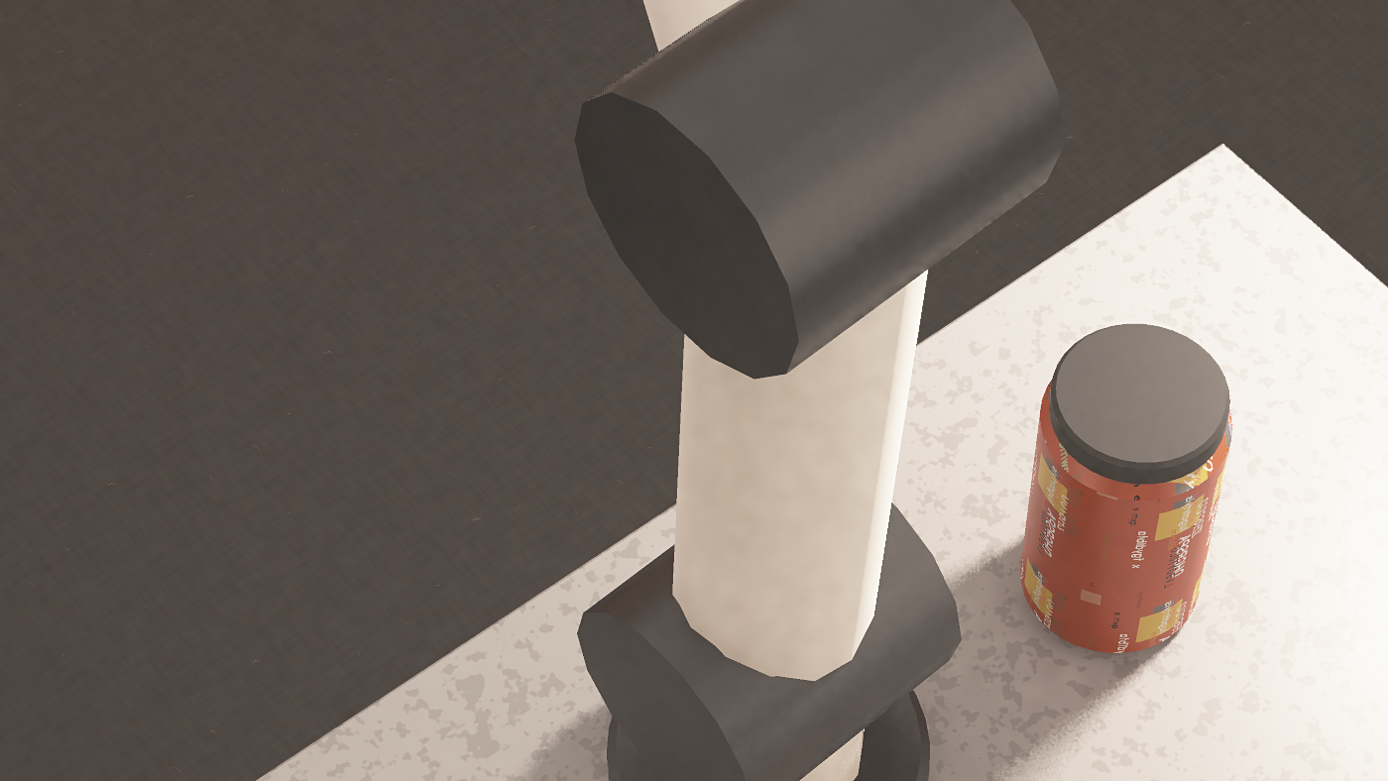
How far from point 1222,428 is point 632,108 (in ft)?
1.422

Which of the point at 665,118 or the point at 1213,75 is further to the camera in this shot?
the point at 1213,75

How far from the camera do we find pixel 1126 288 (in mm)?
1557

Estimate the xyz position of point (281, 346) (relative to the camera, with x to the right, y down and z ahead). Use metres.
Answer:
(-0.329, -0.035, 2.589)

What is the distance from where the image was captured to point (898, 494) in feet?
4.891

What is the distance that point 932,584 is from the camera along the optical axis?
50.40 inches

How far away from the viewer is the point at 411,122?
107.12 inches

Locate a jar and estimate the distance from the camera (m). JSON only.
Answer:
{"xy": [1125, 487], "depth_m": 1.333}

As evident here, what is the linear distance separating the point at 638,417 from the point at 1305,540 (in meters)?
1.119

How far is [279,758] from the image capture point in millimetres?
2374

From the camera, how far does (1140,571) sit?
1.378 meters

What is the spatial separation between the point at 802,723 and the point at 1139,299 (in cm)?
38.3

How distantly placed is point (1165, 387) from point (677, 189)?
0.409 m

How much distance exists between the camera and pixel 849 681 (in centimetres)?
126.5

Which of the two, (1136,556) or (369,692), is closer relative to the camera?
(1136,556)

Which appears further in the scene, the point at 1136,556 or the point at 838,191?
the point at 1136,556

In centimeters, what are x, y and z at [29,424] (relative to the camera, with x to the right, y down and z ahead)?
(-52.1, 2.7, 254.9)

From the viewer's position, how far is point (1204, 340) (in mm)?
1538
